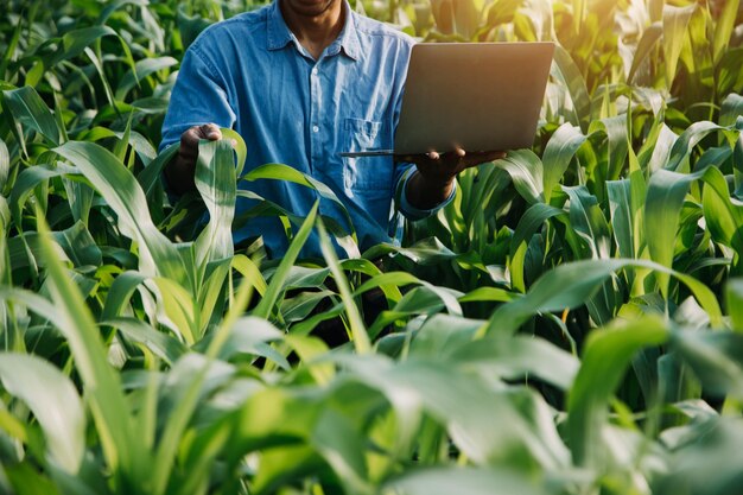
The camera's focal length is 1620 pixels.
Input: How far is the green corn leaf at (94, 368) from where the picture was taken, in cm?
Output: ~239.0 centimeters
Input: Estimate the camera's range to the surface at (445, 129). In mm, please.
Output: ~3619 millimeters
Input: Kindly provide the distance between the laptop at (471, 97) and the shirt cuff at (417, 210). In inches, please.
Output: ~14.8 inches
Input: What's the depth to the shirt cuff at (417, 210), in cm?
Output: ~387.0 centimeters
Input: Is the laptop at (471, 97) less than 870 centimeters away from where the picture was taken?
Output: yes
